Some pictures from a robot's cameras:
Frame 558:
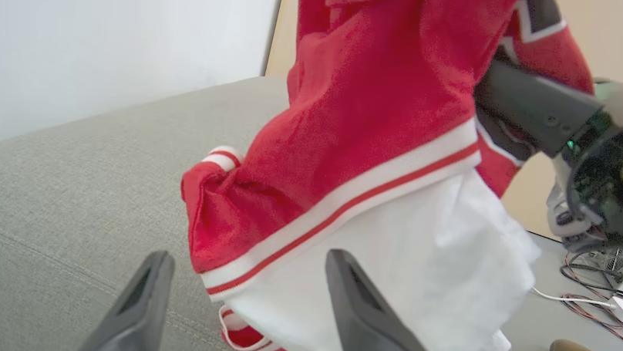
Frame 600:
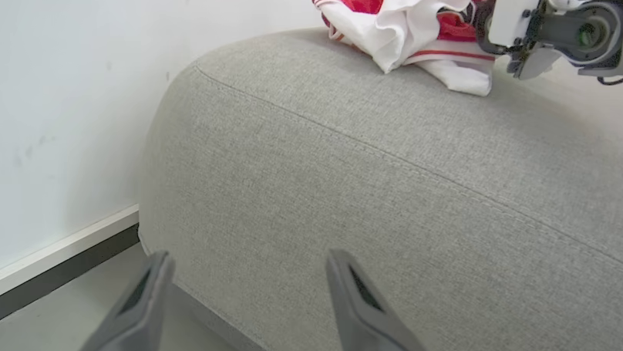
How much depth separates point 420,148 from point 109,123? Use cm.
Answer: 16.0 centimeters
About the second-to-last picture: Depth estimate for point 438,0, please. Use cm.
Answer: 14.8 centimeters
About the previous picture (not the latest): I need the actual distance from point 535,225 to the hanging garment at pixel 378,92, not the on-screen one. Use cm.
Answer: 151.5 centimeters
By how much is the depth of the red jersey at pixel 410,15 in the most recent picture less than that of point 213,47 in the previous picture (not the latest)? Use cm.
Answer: 87.0 centimeters
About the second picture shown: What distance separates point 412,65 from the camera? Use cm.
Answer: 36.5 centimeters
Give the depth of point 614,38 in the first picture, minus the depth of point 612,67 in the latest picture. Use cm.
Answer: 105.8 centimeters
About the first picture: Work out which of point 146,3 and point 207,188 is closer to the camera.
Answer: point 207,188
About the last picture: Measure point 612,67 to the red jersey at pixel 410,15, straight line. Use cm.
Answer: 13.9 centimeters
